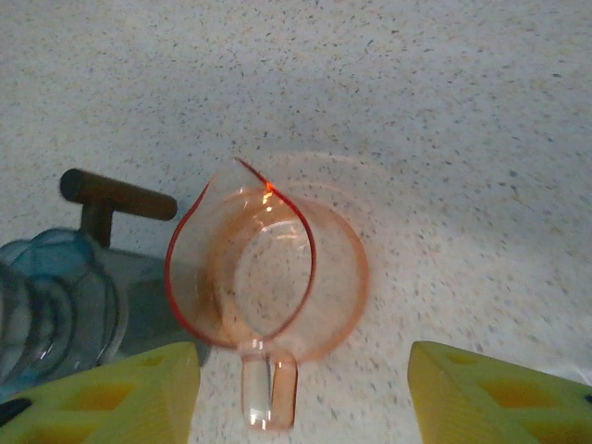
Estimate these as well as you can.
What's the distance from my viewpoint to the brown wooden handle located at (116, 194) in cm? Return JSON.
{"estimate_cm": 21.5}

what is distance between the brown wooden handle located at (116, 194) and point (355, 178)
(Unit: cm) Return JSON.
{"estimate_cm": 15.2}

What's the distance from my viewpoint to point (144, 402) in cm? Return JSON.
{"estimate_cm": 6.4}

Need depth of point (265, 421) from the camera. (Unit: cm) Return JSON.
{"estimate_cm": 16.0}

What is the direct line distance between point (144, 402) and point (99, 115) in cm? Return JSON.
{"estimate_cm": 34.1}

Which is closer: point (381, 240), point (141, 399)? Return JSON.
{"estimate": "point (141, 399)"}

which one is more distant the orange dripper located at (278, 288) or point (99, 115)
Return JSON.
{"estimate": "point (99, 115)"}

